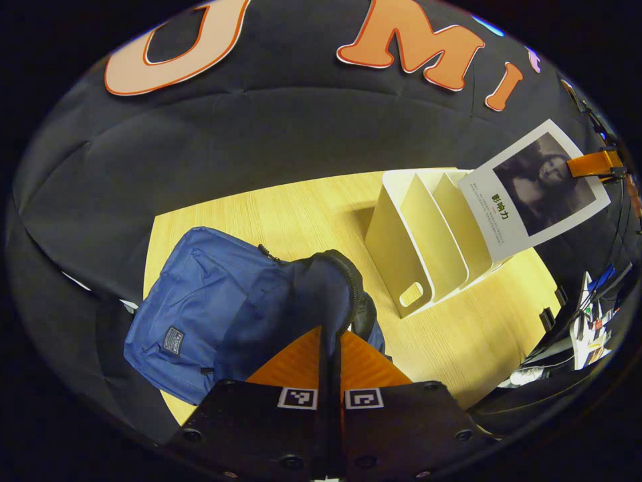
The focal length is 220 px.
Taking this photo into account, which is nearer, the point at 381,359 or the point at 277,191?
the point at 381,359

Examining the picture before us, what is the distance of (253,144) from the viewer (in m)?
0.413

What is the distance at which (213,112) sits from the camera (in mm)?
304

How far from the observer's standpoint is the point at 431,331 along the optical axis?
0.359 meters

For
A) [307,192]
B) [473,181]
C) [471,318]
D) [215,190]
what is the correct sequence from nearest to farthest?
1. [473,181]
2. [471,318]
3. [215,190]
4. [307,192]

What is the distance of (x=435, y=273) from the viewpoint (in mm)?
374

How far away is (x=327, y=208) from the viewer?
1.799 ft

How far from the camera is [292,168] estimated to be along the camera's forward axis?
53.0 cm

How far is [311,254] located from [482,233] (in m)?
0.346

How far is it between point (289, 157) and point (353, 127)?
17.7cm

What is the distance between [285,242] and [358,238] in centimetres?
16.9

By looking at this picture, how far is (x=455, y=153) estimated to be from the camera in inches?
24.10

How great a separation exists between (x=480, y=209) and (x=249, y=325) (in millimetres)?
437

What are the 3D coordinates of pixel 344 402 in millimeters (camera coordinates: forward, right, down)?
(60, 9, 71)

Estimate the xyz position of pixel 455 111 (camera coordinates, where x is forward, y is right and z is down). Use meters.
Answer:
(0.410, 0.382, -0.423)

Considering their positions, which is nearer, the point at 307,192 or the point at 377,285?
the point at 377,285

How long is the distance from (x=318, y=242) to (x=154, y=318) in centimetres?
37.8

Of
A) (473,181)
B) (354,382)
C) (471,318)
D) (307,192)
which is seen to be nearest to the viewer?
(354,382)

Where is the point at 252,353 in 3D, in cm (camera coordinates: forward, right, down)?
(25.0, -9.7, 17.9)

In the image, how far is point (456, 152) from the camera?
60.9 cm

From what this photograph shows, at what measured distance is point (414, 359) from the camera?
0.324m

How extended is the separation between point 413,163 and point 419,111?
23.7 centimetres

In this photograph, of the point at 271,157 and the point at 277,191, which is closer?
the point at 271,157
